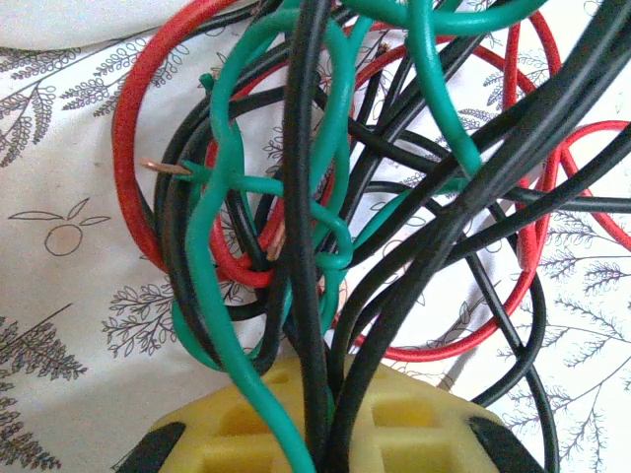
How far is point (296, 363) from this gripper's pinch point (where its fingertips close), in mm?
11

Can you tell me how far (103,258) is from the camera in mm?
95

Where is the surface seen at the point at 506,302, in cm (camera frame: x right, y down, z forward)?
(5.5, 1.9, 11.1)

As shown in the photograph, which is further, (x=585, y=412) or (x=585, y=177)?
(x=585, y=412)

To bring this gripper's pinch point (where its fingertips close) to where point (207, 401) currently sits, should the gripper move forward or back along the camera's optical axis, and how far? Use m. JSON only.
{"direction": "back", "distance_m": 0.022}

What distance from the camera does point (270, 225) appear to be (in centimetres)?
9.6

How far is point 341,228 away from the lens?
0.277 feet

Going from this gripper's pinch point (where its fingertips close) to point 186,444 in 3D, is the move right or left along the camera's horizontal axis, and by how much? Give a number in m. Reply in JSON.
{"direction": "left", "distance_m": 0.022}

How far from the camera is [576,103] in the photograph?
0.151 feet

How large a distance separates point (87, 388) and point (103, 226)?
39 mm

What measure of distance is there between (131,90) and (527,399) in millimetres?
129

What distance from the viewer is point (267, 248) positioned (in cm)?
9.5

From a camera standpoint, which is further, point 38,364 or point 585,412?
point 585,412

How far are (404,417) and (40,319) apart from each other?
8.4 centimetres

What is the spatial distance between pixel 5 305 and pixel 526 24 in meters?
0.190

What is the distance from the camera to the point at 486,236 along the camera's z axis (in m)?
0.074

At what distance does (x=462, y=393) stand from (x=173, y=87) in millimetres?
119

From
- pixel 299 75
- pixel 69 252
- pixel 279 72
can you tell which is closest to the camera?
pixel 299 75

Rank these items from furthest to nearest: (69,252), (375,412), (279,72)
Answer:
1. (279,72)
2. (69,252)
3. (375,412)

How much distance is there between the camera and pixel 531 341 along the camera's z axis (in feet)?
0.339

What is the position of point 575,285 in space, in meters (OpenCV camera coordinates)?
(0.081, 0.015, 0.120)

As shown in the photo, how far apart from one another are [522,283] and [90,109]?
13.0cm

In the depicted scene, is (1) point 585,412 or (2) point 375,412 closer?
(2) point 375,412

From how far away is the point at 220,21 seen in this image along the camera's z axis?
0.118 meters

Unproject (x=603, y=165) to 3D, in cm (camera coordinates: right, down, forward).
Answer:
(4.7, -1.2, 6.3)

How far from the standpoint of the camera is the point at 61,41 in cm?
10.6

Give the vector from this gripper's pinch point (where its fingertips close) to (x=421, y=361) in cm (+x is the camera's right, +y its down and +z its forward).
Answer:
(2.5, -0.1, 0.8)
